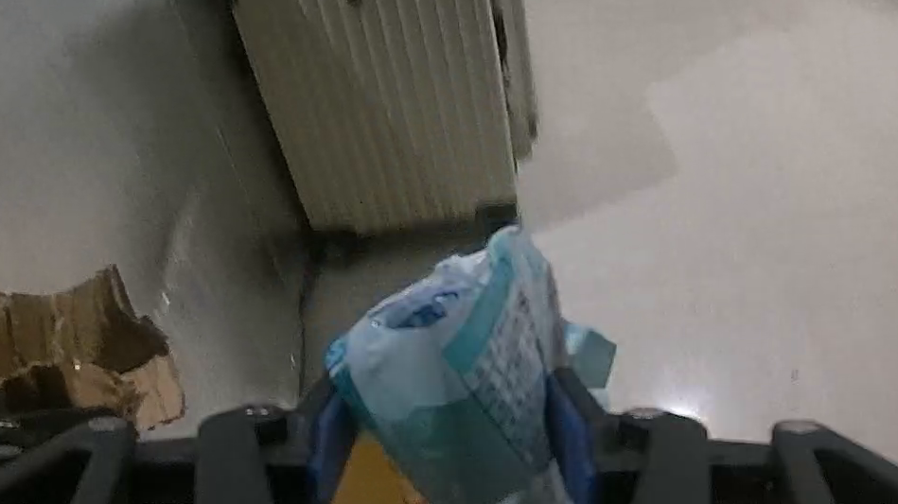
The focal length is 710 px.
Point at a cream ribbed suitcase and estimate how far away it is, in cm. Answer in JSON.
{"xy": [366, 20], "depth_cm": 91.5}
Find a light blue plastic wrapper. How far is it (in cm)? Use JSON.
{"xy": [445, 370], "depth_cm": 11.2}
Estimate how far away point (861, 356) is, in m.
0.86
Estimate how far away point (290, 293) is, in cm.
103.0
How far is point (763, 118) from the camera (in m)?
1.31
